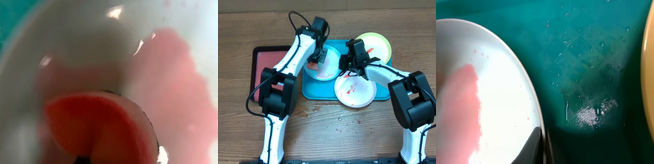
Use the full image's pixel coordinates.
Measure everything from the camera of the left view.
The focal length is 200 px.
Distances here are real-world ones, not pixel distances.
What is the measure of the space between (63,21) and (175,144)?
0.096 meters

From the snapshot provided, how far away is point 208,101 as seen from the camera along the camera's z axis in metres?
0.117

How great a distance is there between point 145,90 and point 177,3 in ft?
0.159

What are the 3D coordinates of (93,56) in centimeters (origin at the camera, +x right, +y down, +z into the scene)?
(-0.9, -1.4, 11.1)

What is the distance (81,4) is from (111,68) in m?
0.038

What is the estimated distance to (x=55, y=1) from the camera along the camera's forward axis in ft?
0.348

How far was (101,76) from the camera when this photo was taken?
0.113m

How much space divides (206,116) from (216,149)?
23mm

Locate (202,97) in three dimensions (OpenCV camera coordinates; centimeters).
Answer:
(5.4, 0.9, 11.7)

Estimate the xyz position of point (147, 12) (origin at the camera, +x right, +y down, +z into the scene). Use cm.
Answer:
(2.0, -3.7, 10.6)

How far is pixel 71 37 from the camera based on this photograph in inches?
4.26

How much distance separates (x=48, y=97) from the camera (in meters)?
0.110

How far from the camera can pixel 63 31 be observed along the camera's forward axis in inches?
4.23

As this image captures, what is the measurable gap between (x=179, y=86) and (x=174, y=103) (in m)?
0.010

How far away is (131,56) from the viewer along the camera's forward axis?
113 mm

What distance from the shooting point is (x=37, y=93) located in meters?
0.109

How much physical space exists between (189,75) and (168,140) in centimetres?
4.0

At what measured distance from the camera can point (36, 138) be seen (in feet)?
0.364
